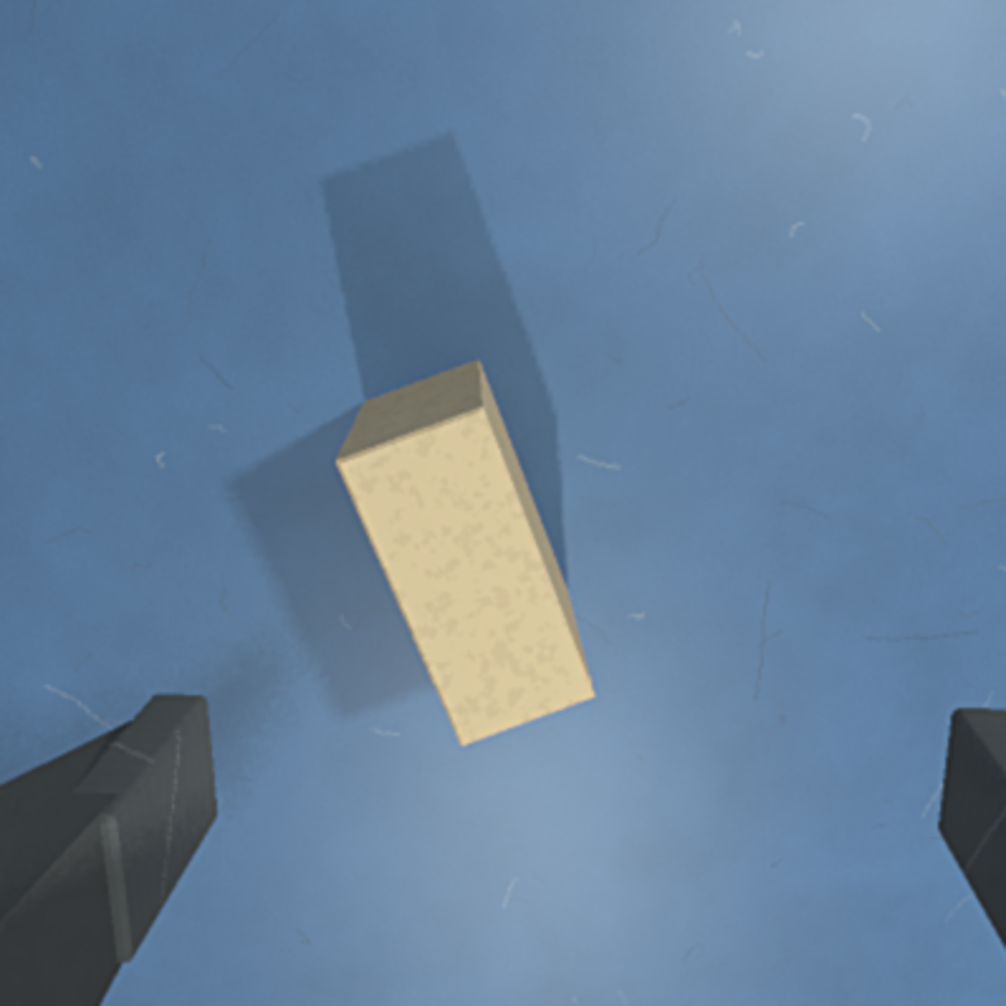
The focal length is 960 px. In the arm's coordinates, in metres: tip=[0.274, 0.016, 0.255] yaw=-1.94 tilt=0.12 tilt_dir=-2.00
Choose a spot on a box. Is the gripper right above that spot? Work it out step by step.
Box: pixel (466, 552)
Where the gripper would land: (507, 411)
Offset right in the picture ≈ -0.011 m
Offset up in the picture ≈ -0.016 m
Picture right, in the arm's axes = (cos(yaw), sin(yaw)) = (cos(-1.94), sin(-1.94)) = (-0.361, -0.933)
Picture up, in the arm's axes = (-sin(yaw), cos(yaw)) = (0.933, -0.361)
Move = offset right × picture right + offset up × picture up = -0.011 × (-0.361, -0.933) + (-0.016) × (0.933, -0.361) = (-0.011, 0.016) m
Goal = tip + move = (0.274, 0.016) + (-0.011, 0.016) = (0.263, 0.032) m
Distance to move = √((-0.011)² + 0.016²) = 0.019 m
Lined up (within 0.02 m)? 0.019 < 0.02, so yes
